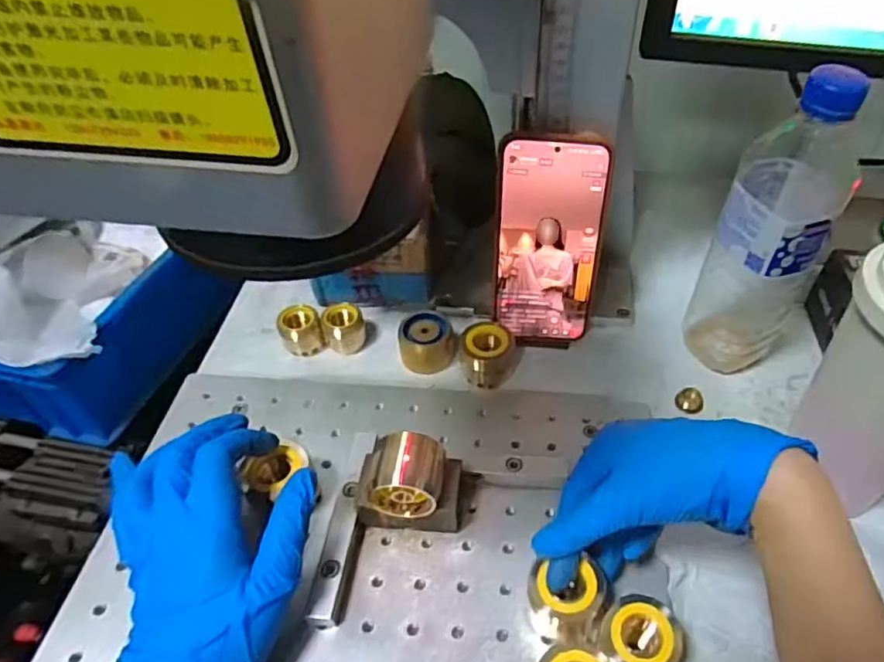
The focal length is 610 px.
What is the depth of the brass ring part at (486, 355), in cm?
45.7
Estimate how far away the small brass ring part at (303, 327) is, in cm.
47.3
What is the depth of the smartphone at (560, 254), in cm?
44.5
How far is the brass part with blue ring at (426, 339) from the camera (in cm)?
46.4
